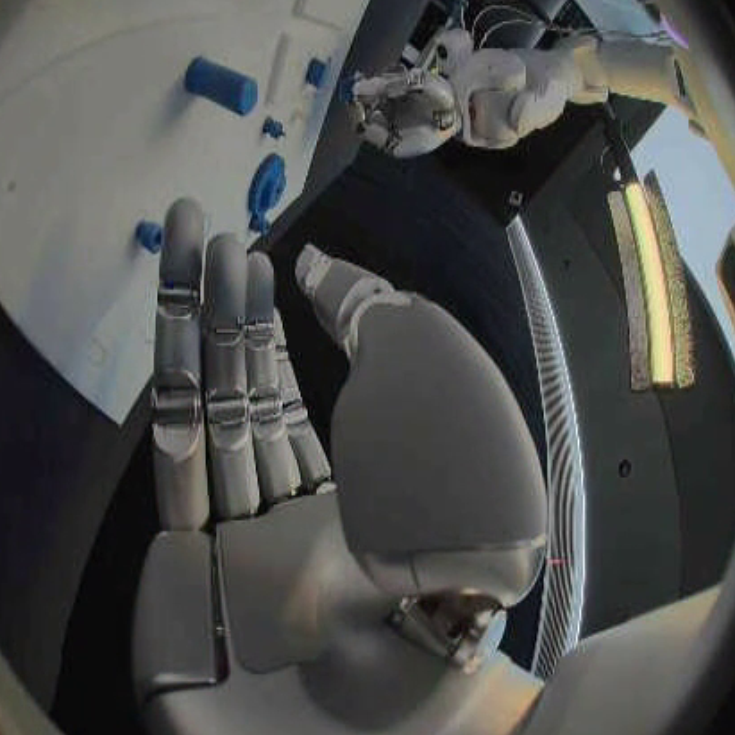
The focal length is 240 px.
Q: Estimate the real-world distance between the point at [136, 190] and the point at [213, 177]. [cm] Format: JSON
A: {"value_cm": 8.2}
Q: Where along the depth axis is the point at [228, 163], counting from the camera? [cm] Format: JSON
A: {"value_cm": 15.2}
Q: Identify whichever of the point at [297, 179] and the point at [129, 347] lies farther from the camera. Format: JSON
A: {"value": "point at [297, 179]"}
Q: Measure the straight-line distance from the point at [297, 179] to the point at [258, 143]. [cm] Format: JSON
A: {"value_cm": 18.5}
